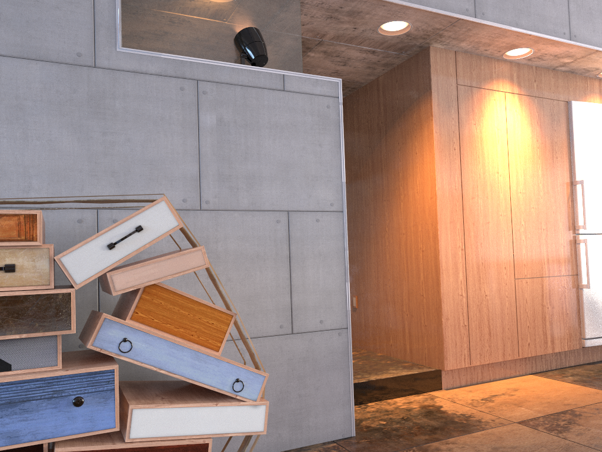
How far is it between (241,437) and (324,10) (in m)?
2.72

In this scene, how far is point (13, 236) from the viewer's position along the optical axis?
168cm

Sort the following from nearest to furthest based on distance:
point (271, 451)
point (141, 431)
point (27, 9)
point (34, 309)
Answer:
point (34, 309) → point (141, 431) → point (27, 9) → point (271, 451)

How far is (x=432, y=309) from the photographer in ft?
13.6

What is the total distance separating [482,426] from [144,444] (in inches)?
82.9

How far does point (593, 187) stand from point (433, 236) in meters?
1.87

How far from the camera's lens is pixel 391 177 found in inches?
182

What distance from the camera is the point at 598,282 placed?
4816 millimetres

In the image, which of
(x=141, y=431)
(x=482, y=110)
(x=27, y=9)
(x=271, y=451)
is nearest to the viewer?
(x=141, y=431)

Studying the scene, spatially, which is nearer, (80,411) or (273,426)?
(80,411)

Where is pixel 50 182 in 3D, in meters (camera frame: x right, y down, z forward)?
(-1.27, -0.26, 2.43)

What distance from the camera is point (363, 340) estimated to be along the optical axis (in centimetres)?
509

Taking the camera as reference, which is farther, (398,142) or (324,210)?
(398,142)

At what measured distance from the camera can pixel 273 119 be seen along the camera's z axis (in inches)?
117

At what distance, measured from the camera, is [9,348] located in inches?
68.1

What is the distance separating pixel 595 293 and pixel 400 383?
220 cm

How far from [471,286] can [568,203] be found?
4.61 feet

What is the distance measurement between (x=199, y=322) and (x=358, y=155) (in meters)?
3.41

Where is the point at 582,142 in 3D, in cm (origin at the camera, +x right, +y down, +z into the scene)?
(241, -88, 484)

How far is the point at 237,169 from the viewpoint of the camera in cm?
285

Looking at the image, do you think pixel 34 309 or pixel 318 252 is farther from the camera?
pixel 318 252

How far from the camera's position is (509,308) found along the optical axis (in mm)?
4367

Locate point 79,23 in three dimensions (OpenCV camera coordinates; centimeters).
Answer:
(-119, -104, 253)
